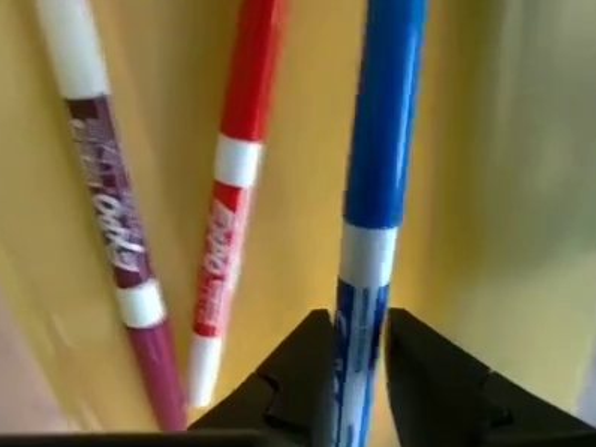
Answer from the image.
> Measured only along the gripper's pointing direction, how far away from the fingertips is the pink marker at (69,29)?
Approximately 0.010 m
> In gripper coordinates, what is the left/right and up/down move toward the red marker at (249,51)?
Left by 0.026 m; up by 0.058 m
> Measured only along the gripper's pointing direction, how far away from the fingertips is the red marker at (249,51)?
Approximately 0.028 m
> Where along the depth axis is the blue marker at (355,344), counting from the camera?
Approximately 0.091 m
